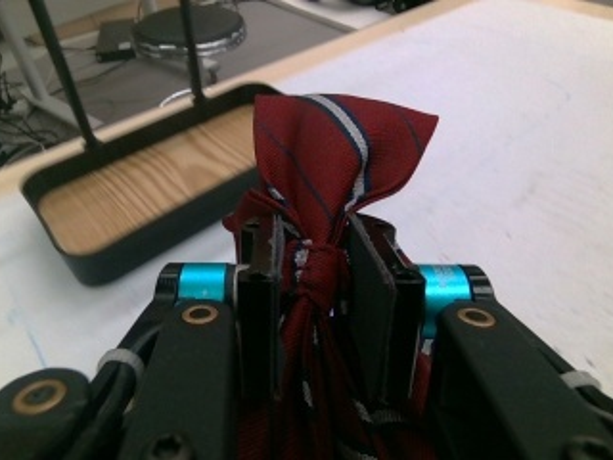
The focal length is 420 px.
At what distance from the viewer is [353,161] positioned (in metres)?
0.109

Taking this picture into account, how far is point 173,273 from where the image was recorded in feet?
0.272

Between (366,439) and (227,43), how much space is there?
3.812ft

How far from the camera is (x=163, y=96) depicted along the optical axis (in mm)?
1705

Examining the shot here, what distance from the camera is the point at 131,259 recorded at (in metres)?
0.235

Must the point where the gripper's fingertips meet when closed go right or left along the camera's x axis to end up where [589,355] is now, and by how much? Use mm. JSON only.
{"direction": "right", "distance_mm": 136}

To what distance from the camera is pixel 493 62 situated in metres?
0.440

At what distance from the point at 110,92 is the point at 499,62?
5.625 feet

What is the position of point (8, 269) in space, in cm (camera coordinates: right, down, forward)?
(-18.3, 2.4, 24.0)

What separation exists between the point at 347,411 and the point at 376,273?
3.0 centimetres

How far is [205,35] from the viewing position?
106.8 cm

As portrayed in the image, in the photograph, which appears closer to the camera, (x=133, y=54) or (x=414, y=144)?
(x=414, y=144)

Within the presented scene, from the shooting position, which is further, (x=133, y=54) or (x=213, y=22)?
(x=133, y=54)

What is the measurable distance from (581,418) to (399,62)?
1.444ft

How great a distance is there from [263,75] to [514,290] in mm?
337

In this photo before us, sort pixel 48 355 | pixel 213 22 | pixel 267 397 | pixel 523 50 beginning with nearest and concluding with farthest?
pixel 267 397
pixel 48 355
pixel 523 50
pixel 213 22

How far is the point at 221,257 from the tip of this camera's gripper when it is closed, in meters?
0.147

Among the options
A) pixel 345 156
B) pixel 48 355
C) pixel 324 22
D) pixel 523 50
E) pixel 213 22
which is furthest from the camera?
pixel 324 22

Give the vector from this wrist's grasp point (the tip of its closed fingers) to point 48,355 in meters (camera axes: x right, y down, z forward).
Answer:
(-0.133, 0.057, 0.089)

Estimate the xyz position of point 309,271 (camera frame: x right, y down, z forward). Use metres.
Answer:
(0.000, 0.010, 0.097)

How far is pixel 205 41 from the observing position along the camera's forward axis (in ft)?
3.455

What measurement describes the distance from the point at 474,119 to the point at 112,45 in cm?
211.1

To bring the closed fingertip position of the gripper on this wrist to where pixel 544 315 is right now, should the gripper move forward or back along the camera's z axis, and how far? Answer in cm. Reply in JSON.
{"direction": "forward", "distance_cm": 11.4}

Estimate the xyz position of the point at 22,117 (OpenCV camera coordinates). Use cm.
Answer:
(-113.5, -44.8, 156.5)

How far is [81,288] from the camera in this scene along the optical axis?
0.232 meters

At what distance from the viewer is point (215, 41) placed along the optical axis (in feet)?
3.497

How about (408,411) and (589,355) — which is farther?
(589,355)
